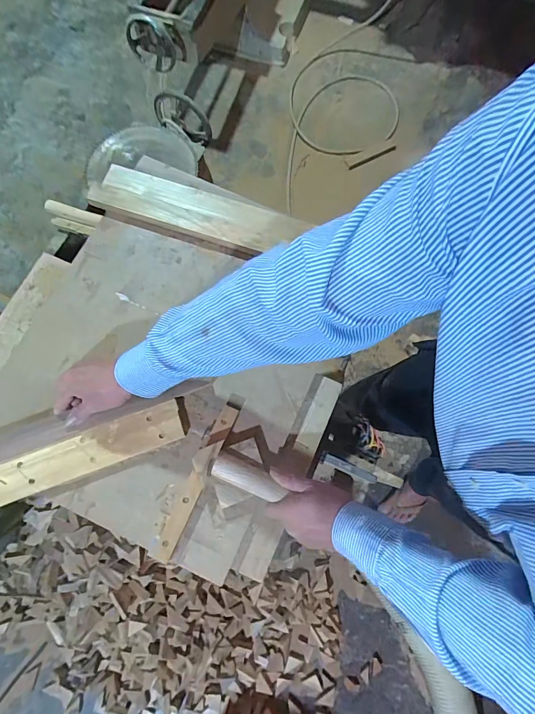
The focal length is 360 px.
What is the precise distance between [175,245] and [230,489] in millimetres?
438

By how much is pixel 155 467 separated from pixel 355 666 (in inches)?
47.42

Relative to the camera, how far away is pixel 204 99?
195.3cm

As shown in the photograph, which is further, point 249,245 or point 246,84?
point 246,84

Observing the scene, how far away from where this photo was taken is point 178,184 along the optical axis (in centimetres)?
68.4

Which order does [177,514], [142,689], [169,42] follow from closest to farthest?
1. [177,514]
2. [142,689]
3. [169,42]

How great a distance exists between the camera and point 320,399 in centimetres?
62.4

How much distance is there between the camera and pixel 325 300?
0.38 m

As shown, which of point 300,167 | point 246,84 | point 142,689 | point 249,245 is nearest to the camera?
point 249,245

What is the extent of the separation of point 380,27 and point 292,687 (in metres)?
2.97

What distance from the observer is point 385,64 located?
1940 mm

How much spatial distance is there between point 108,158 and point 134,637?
1.47 m

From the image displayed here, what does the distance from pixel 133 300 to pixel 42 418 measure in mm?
242

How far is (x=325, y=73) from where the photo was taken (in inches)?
75.90

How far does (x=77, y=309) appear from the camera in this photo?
2.076 feet

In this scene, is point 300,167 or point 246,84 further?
point 246,84

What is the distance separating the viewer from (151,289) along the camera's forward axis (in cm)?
65.2

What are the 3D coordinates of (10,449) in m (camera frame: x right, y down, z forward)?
(-0.400, 0.144, 0.563)

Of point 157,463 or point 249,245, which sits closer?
point 157,463

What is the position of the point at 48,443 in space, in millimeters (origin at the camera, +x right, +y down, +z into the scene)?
(-342, 136, 565)

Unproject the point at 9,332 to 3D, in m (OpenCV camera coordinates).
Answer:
(-0.462, -0.044, 0.648)

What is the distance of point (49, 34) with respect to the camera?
6.675 feet

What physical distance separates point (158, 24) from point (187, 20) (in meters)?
0.11
